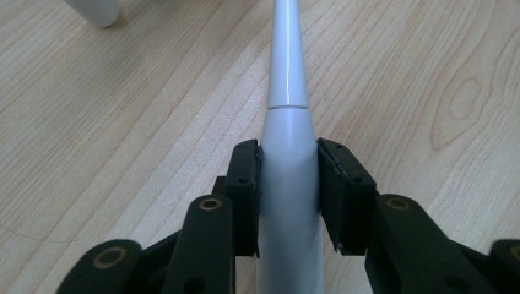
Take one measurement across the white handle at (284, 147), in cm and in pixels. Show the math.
Actual size: about 1.9 cm
Edges: (263, 147), (317, 147)
Size in pixels = 317 - 263 = 54 px
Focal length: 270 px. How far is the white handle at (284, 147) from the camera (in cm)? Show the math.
Distance from the camera = focal length * actual size / size in pixels = 270 * 1.9 / 54 = 9.5 cm
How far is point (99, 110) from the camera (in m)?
0.129
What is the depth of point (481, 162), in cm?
13.1
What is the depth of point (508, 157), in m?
0.132
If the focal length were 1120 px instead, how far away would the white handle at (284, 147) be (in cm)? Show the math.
Distance from the camera = focal length * actual size / size in pixels = 1120 * 1.9 / 54 = 39.4 cm
